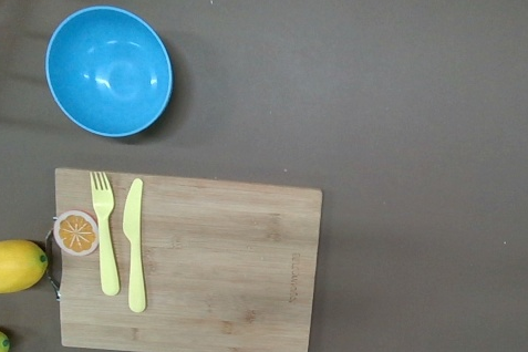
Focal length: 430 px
The width of the orange located at (75, 227) is 5.6 centimeters.
